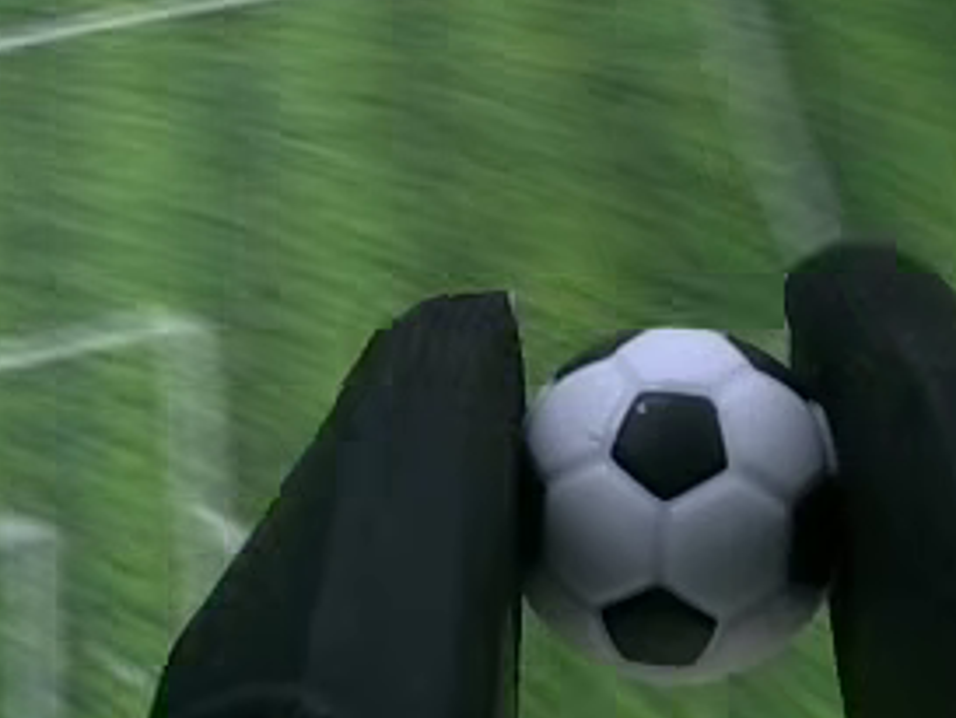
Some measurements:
* **the soccer ball located at (677, 502) width (real):** 0.6 inches
* **the soccer ball located at (677, 502) depth estimate:** 3.2 inches
